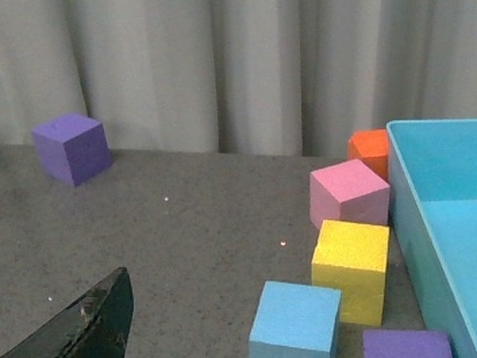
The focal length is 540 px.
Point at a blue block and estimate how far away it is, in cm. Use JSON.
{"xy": [295, 327], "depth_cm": 38.4}
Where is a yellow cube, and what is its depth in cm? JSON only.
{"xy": [349, 260], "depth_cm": 44.1}
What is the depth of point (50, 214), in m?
0.601
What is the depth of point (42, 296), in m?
0.491
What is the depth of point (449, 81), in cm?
70.8
